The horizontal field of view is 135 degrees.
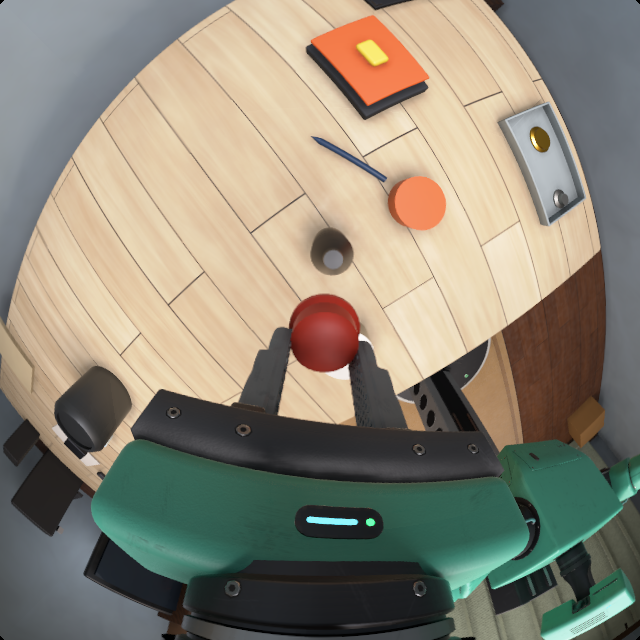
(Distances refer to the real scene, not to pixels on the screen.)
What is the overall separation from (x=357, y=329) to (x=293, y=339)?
41 mm

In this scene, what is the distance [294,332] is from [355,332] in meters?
0.033

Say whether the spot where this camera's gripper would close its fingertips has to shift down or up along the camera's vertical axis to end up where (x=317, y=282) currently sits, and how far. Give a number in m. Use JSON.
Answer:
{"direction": "up", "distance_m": 0.086}

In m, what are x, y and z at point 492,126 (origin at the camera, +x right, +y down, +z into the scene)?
(0.337, -0.378, 0.358)

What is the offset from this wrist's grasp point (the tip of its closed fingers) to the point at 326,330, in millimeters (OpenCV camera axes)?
(3, -12, -23)

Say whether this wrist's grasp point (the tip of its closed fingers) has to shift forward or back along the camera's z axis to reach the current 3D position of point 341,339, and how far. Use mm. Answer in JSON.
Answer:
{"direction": "back", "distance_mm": 21}

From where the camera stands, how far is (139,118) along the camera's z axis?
1.149ft

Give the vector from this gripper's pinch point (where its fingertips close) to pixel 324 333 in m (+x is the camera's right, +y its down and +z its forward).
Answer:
(0.002, -0.010, -0.022)

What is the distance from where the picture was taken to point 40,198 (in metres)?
0.479

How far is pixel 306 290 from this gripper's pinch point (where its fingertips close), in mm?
346

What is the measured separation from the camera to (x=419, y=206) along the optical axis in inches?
15.34

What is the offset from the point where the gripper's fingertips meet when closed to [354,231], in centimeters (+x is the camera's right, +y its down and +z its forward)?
(6.0, -17.3, 29.3)

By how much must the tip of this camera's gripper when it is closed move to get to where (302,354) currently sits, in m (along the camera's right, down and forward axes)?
(-0.010, 0.002, -0.017)

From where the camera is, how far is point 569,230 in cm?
42.8

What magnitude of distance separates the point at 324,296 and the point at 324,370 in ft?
0.140

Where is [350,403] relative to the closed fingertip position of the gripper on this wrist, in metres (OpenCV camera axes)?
(0.070, 0.178, 0.446)

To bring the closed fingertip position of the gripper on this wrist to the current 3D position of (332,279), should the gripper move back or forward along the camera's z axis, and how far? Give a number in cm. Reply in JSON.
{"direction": "forward", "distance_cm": 32.9}

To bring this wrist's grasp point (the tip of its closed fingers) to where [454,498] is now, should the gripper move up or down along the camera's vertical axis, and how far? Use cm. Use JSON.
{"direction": "down", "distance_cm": 2.8}

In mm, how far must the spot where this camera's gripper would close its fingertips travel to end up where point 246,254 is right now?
365

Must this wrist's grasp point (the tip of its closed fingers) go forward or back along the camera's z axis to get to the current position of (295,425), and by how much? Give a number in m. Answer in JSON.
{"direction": "back", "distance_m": 0.092}
